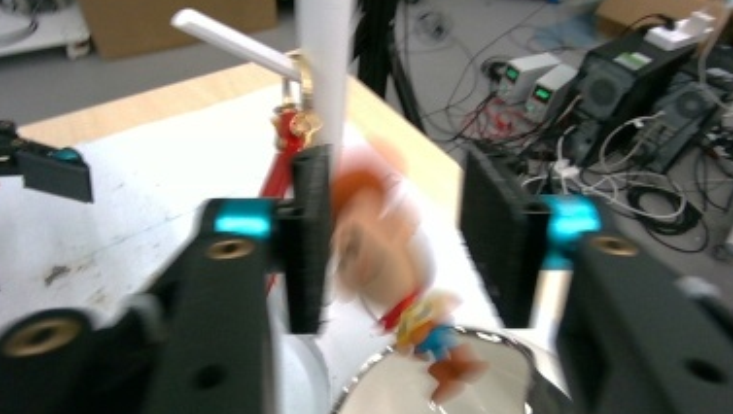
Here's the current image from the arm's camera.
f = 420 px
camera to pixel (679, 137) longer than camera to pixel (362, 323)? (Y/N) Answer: Y.
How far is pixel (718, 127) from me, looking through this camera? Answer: Roughly 1.52 meters.
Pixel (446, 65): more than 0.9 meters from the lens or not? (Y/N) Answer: Y.
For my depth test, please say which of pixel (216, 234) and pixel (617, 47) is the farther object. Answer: Pixel (617, 47).
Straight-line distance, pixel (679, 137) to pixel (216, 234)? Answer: Roughly 1.64 meters.
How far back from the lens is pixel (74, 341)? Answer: Roughly 0.06 meters.
